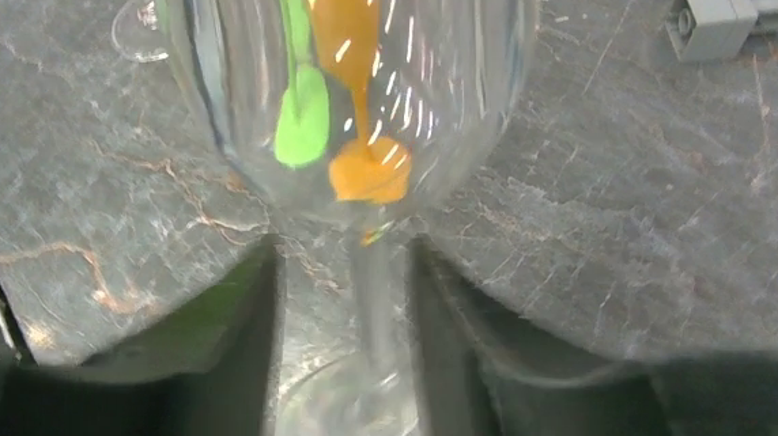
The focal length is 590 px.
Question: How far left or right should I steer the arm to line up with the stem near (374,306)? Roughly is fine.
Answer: right 12 millimetres

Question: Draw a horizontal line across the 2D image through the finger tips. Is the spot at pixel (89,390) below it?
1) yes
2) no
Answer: 1) yes

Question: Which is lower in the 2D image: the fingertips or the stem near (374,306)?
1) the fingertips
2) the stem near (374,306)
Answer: 2) the stem near (374,306)

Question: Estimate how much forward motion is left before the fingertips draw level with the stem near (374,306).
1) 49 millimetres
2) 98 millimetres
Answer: 1) 49 millimetres

